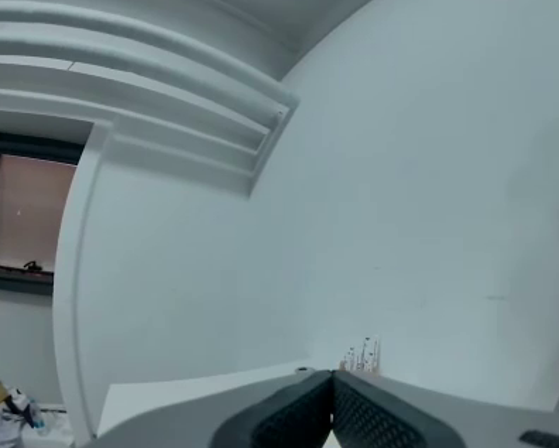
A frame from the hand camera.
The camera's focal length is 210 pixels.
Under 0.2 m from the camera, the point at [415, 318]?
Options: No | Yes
No
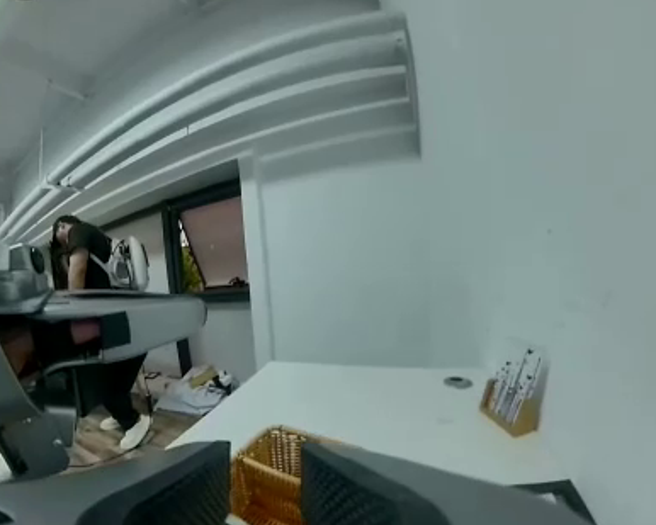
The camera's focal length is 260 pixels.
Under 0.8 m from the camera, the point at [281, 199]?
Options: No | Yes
No
